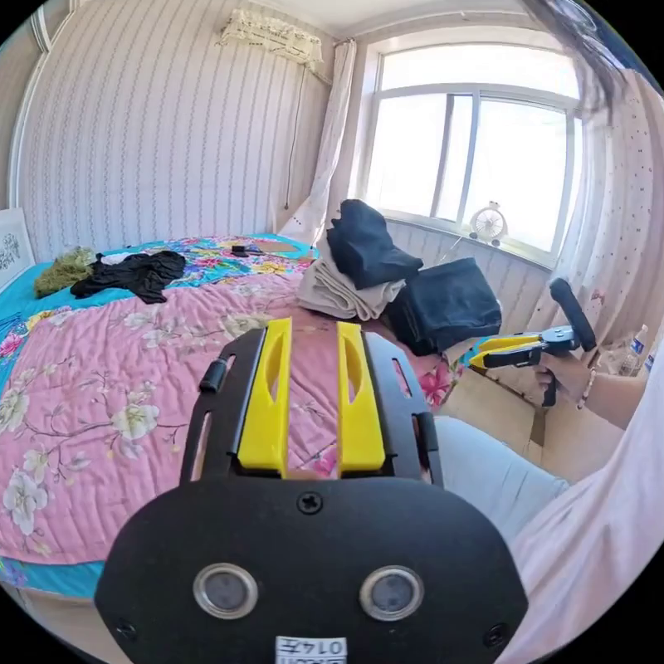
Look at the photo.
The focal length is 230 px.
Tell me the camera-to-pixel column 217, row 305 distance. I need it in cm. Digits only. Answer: 81
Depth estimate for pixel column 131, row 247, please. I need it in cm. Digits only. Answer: 142
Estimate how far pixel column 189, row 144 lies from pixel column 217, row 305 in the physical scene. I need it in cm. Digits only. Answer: 182
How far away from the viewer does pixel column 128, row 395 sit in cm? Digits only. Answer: 39
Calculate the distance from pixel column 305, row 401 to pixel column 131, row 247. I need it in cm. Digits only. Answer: 204
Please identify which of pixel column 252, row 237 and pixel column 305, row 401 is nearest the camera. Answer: pixel column 305, row 401
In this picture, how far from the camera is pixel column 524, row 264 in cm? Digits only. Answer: 136
